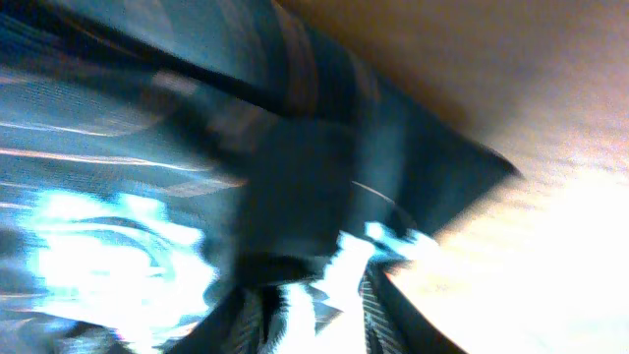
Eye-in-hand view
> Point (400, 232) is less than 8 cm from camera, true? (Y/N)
N.
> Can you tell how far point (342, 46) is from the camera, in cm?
Around 7.1 cm.
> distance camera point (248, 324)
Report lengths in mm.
Around 72 mm.
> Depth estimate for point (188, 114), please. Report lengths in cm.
Around 8.0 cm.
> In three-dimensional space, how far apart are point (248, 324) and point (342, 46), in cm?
Around 6.6 cm.
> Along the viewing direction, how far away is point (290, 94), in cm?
Around 7.8 cm.
